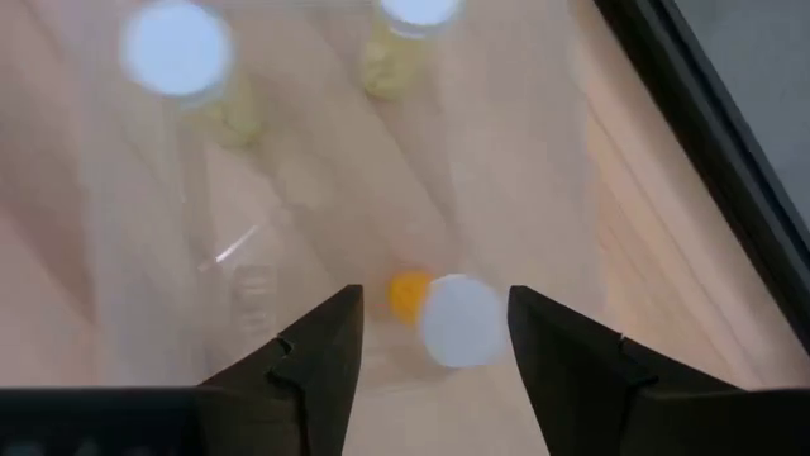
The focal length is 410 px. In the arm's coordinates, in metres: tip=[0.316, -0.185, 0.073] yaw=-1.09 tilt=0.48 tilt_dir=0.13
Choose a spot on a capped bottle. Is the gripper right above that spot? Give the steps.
Capped bottle: at (446, 316)
Where the gripper would land: (402, 287)
Offset right in the image: about 0.002 m
Offset up in the image: about -0.005 m
Image right, in the arm's axes = (cos(yaw), sin(yaw)) = (cos(-1.09), sin(-1.09)) = (0.462, -0.887)
Image up, in the arm's axes = (-sin(yaw), cos(yaw)) = (0.887, 0.462)
Move = offset right * image right + offset up * image up = 0.002 * (0.462, -0.887) + (-0.005) * (0.887, 0.462) = (-0.004, -0.004) m
New position = tip + move = (0.316, -0.185) + (-0.004, -0.004) = (0.312, -0.189) m
Length of the move = sqrt((-0.004)^2 + (-0.004)^2) = 0.006 m
Lined up (within 0.02 m)? 0.006 < 0.02, so yes
